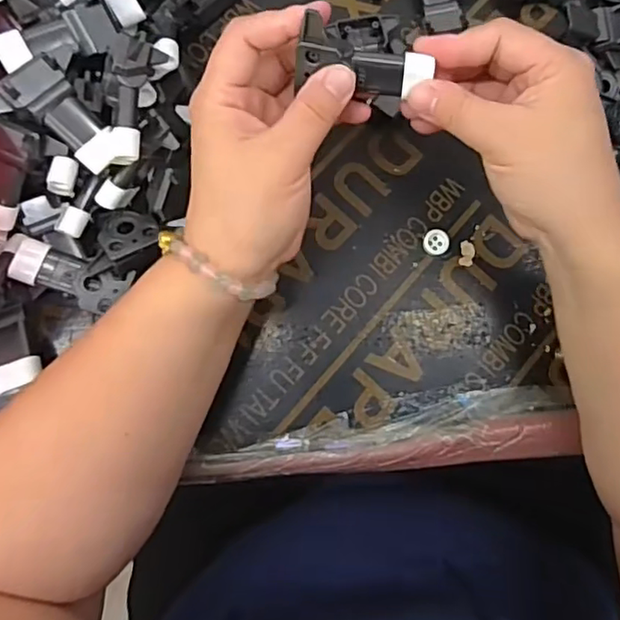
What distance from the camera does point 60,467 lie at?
32.1 cm

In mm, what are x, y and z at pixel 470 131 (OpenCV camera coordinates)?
(81, -91, 279)

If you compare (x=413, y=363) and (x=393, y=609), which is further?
(x=413, y=363)

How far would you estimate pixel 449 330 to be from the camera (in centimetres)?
39.6

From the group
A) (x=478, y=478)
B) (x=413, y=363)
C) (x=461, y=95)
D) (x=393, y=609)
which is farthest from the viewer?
(x=478, y=478)

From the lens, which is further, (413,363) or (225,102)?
(413,363)

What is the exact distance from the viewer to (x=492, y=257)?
397 millimetres

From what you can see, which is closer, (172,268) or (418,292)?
(172,268)

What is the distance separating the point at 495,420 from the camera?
15.20 inches

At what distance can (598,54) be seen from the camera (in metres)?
0.39

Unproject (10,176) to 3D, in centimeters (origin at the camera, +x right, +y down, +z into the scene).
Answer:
(-16.7, -7.9, 35.7)

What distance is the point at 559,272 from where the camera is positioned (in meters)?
0.30

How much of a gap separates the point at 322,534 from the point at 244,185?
0.27 meters

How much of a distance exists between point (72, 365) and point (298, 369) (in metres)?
0.13

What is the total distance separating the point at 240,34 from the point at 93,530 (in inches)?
10.09

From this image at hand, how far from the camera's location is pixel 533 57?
0.867 ft

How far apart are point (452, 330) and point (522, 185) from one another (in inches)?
5.50

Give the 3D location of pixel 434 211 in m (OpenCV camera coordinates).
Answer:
(0.089, -0.071, 0.400)

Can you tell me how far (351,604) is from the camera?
0.32m

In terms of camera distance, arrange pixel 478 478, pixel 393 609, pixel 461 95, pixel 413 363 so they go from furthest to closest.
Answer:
1. pixel 478 478
2. pixel 413 363
3. pixel 393 609
4. pixel 461 95

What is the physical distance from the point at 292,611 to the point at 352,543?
0.10 meters

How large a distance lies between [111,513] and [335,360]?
15.1 cm

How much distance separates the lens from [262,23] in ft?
0.91
